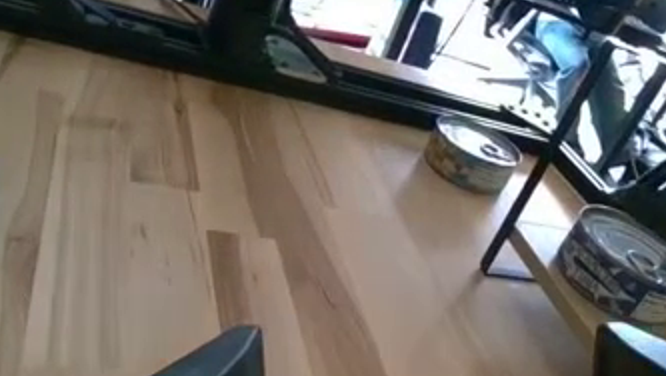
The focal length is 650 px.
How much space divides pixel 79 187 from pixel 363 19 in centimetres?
277.4

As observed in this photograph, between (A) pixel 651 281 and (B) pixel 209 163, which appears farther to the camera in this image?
(B) pixel 209 163

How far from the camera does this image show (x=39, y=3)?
0.52 meters

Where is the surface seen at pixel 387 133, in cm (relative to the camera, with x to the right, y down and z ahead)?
(5.3, -5.2, 62.9)

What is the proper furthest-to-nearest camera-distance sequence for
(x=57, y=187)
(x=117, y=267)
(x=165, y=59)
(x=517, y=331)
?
(x=165, y=59)
(x=517, y=331)
(x=57, y=187)
(x=117, y=267)

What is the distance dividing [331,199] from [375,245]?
2.16 inches

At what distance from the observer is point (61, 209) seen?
36.9cm

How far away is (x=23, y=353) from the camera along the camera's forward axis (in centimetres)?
28.0

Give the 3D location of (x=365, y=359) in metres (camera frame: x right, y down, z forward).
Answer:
(0.018, 0.093, 0.348)

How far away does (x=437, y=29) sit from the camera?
2944 millimetres

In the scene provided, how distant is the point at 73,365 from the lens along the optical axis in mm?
283

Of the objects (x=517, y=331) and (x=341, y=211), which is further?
(x=341, y=211)

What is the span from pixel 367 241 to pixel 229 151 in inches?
4.94

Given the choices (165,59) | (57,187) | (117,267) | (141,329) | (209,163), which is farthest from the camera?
(165,59)

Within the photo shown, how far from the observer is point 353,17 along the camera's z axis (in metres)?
3.03

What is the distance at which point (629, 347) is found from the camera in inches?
3.54

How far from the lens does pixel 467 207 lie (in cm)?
55.5

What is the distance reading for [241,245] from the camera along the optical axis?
1.303 ft

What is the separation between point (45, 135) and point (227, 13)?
0.20m

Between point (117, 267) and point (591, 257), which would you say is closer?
point (117, 267)

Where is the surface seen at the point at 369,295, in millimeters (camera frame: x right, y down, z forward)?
(23, 67, 399)

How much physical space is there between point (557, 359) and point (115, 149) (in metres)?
0.32

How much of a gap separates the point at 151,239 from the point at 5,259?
0.08 m
